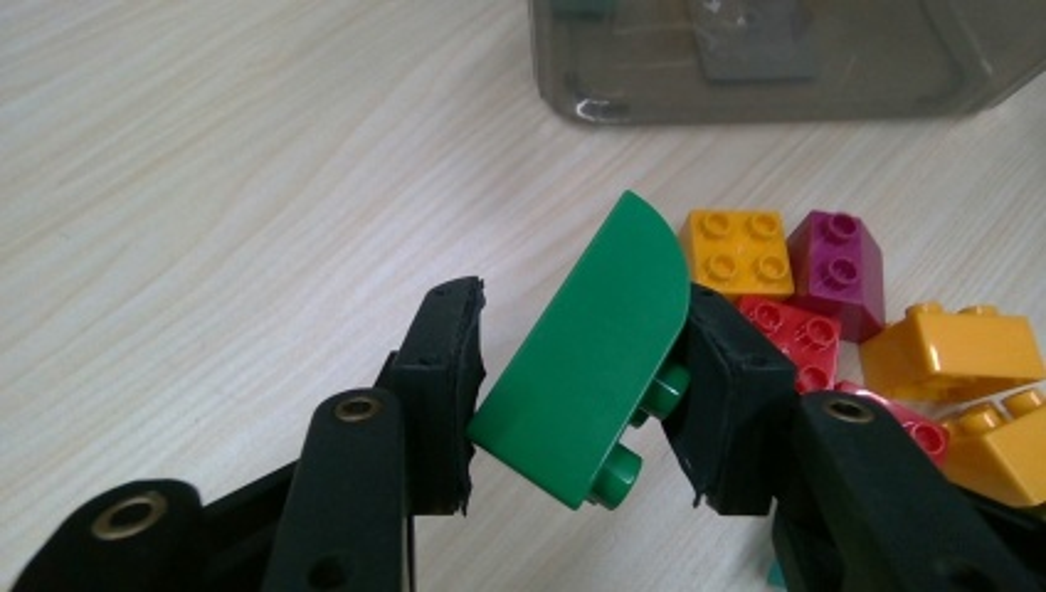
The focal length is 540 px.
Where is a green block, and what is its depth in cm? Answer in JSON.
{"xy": [588, 371], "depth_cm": 8.5}
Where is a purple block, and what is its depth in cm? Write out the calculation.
Location: (842, 255)
Edges: (832, 212), (839, 320)
Apparent span = √((839 - 832)² + (320 - 212)²) = 108 px
Real span ≈ 3.5 cm
Distance = focal length × real span / apparent span = 540 × 3.5 / 108 = 17.5 cm
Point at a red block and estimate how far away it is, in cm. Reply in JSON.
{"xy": [793, 336], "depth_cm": 16.8}
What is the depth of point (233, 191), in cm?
21.9
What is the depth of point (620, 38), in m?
0.246
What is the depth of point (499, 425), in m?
0.083
